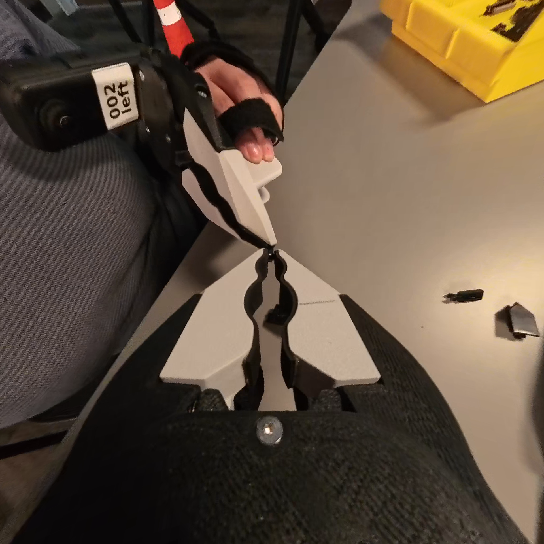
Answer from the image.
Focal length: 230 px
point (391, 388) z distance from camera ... 6 centimeters
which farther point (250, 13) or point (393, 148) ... point (250, 13)
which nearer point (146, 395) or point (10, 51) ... point (146, 395)
